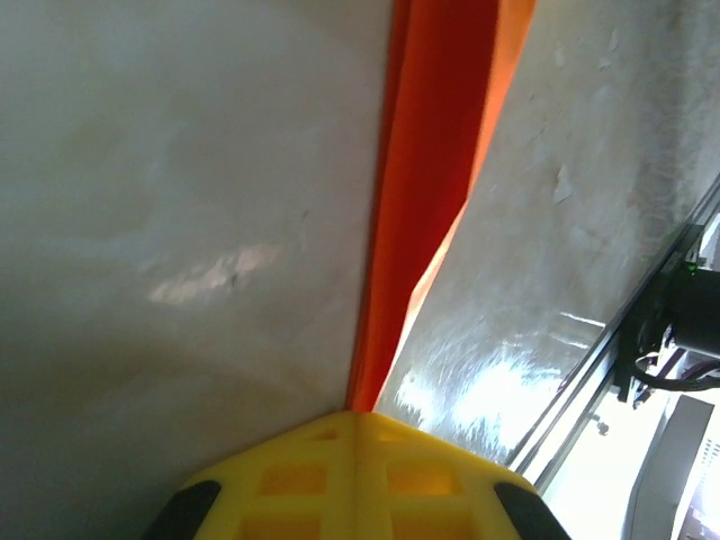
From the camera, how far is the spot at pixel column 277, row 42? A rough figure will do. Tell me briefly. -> It's roughly 6 cm from the lens.
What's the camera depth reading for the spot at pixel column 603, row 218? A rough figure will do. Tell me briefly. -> It's 20 cm away.
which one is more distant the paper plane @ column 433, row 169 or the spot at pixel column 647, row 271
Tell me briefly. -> The spot at pixel column 647, row 271, I'd say.
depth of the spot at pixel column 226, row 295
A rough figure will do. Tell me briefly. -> Somewhere near 7 cm.
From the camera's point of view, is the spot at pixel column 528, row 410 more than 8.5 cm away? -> yes
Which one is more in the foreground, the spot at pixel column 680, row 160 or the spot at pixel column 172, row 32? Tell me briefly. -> The spot at pixel column 172, row 32 sits closer.
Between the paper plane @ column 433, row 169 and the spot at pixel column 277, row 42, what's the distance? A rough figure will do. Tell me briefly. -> Straight line: 4 cm.
